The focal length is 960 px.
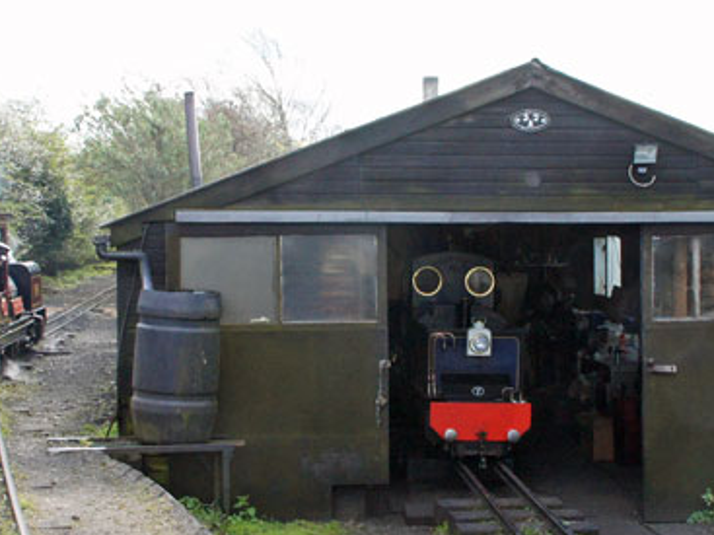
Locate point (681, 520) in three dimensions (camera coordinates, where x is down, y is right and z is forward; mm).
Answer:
(2442, 3128, 9358)

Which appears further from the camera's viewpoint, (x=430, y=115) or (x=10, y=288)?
(x=10, y=288)

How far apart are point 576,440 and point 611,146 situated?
179 inches

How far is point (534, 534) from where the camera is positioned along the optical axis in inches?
312

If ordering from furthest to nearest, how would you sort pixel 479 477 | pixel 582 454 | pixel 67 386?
1. pixel 67 386
2. pixel 582 454
3. pixel 479 477

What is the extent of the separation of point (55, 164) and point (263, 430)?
90.8 ft

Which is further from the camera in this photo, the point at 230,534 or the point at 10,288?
the point at 10,288

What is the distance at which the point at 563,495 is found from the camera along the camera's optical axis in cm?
1007

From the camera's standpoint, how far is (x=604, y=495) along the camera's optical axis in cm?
1021

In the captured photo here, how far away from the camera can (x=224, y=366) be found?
29.8 feet

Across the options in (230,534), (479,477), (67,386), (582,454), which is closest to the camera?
(230,534)

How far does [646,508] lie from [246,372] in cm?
408

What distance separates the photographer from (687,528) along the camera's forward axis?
361 inches

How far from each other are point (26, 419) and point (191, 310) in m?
4.47

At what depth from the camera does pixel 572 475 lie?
35.7 feet

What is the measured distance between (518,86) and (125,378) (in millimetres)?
5058

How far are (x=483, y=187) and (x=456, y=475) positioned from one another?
329 centimetres

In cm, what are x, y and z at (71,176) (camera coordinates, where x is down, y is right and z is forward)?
(-343, -1073, 3548)

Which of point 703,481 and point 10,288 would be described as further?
point 10,288

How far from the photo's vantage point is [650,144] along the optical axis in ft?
31.1

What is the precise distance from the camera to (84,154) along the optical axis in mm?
32341

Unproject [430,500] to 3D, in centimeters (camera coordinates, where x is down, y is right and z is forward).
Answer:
(234, 74, 958)

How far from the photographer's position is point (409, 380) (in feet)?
37.2
